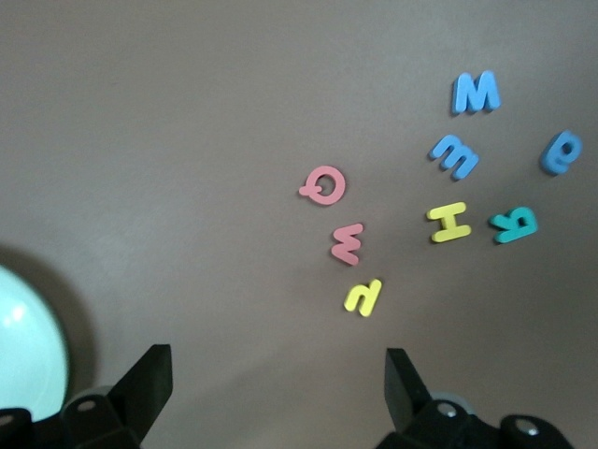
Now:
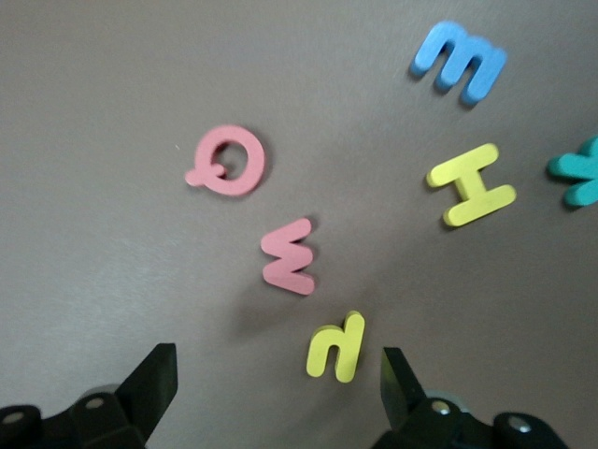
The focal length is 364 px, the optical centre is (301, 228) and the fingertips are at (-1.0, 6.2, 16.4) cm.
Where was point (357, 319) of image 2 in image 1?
[377, 283]
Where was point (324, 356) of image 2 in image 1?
[356, 300]
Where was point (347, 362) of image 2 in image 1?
[367, 305]
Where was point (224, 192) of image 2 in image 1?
[319, 201]
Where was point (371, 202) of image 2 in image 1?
[395, 221]
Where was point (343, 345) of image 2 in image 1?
[367, 296]
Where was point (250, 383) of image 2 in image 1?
[311, 309]
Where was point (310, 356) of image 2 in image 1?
[348, 299]
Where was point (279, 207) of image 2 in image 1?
[346, 215]
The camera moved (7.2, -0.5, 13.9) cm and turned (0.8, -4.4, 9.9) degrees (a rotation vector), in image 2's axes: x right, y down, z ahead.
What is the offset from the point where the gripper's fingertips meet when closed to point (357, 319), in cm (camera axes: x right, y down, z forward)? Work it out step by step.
Match in image 1: (377, 283)
Lens distortion: small
With the camera's turn undone = (377, 283) rotated by (-0.8, 4.4, -9.9) degrees = (416, 273)
Shift in x = 416 - 357 = 59 px
Pixels from centre = 416 - 301 = 115 px
Depth = (focal length · move right - pixels from centre · move ahead) / shift = (364 · 7.2 - 115 · 13.9) / 59 = (2620.8 - 1598.5) / 59 = 1022.3 / 59 = 17.3 cm
Right of the camera = (x - centre x) · depth / focal length = (357 - 301) · 17.3 / 364 = 2.7 cm
Down from the camera = (y - centre y) · depth / focal length = (319 - 228) · 17.3 / 364 = 4.3 cm
Offset = (right, down, depth) - fingertips = (2.7, 4.3, 17.3) - (-1.0, 6.2, 16.4) = (3.7, -1.9, 0.9) cm
Would closing now pinch that exact spot? maybe
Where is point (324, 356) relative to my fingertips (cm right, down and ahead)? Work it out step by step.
Match in image 1: (356, 300)
Lens distortion: small
With the camera's turn undone = (356, 300) rotated by (-0.8, 4.4, -9.9) degrees = (397, 293)
Shift in x = 397 - 324 = 73 px
Pixels from centre = 397 - 301 = 96 px
Depth = (focal length · move right - pixels from centre · move ahead) / shift = (364 · 7.2 - 96 · 13.9) / 73 = (2620.8 - 1334.4) / 73 = 1286.4 / 73 = 17.6 cm
Right of the camera = (x - centre x) · depth / focal length = (324 - 301) · 17.6 / 364 = 1.1 cm
Down from the camera = (y - centre y) · depth / focal length = (356 - 228) · 17.6 / 364 = 6.2 cm
Offset = (right, down, depth) - fingertips = (1.1, 6.2, 17.6) - (-1.0, 6.2, 16.4) = (2.1, 0.0, 1.2) cm
Would closing now pinch that exact spot? maybe
